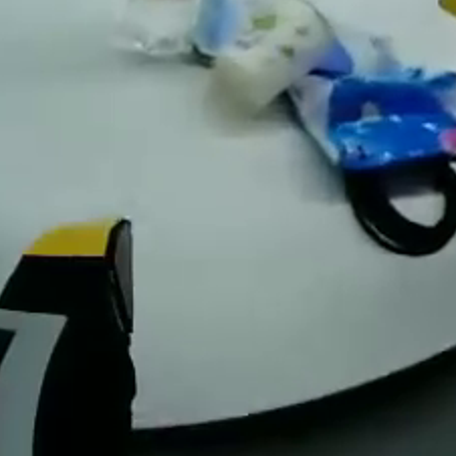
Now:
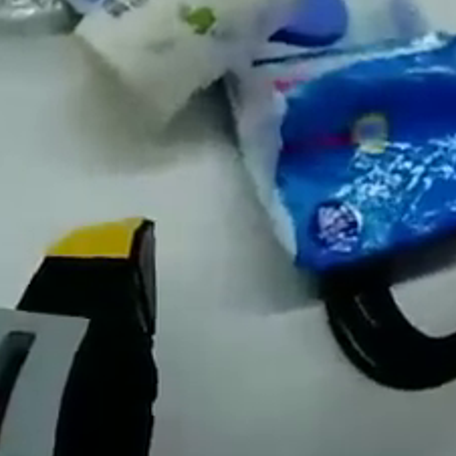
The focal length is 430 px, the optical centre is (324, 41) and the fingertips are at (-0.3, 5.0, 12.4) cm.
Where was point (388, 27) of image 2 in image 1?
[377, 67]
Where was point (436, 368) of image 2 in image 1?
[425, 244]
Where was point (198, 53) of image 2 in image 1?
[284, 71]
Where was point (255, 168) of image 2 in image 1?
[314, 130]
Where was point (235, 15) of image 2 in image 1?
[302, 52]
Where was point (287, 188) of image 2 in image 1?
[332, 134]
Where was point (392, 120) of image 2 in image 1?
[382, 105]
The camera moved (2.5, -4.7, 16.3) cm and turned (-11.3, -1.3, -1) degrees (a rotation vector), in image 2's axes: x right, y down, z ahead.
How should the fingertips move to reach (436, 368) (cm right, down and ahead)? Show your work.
Same point in image 1: (425, 244)
Lens distortion: too large to triangulate
Depth by eye ≈ 13.6 cm
Right of the camera ≈ 4.7 cm
Down from the camera ≈ 13.6 cm
Offset = (right, down, depth) − fingertips = (4.7, 13.6, 13.6) − (-0.3, 5.0, 12.4) = (5.0, 8.6, 1.2) cm
Between the fingers? no
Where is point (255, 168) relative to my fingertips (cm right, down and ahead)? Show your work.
Same point in image 1: (314, 130)
Lens distortion: small
Without the rotation = (314, 130) rotated by (11.3, 1.3, 1) degrees = (323, 44)
Disparity in y = 44 − 168 = -124 px
Pixels from centre = 44 − 41 = 3 px
Depth = (focal length × move down − pixels from centre × move ahead) / disparity = (430 × (-4.7) − 3 × 16.3) / (-124) = (-2021 − 48.9) / (-124) = -2069.9 / (-124) = 16.7 cm
Right of the camera ≈ -2.8 cm
Down from the camera ≈ 5.1 cm
Offset = (right, down, depth) − fingertips = (-2.8, 5.1, 16.7) − (-0.3, 5.0, 12.4) = (-2.5, 0.1, 4.3) cm
Between the fingers? no
